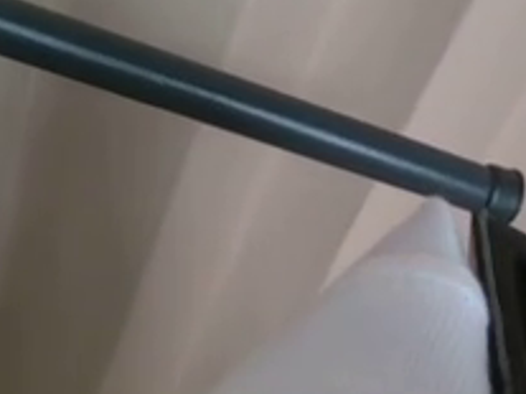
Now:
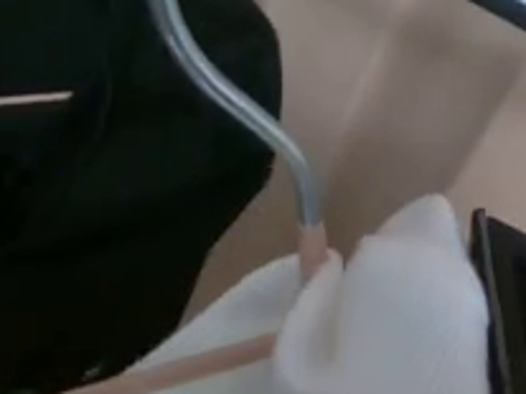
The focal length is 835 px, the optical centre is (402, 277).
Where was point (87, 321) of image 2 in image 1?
out of view
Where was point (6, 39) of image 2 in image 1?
out of view
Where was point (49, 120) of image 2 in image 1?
out of view
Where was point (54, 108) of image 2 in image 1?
out of view
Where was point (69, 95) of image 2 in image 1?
out of view
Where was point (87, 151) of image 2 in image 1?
out of view
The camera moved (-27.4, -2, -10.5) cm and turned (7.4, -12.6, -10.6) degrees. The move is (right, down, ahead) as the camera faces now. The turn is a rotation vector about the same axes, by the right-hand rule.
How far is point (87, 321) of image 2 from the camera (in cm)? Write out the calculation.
Match in image 1: out of view, so can't triangulate
Estimated depth ≈ 67.9 cm
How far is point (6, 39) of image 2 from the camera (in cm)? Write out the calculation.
Match in image 1: out of view, so can't triangulate
Estimated depth ≈ 52.1 cm
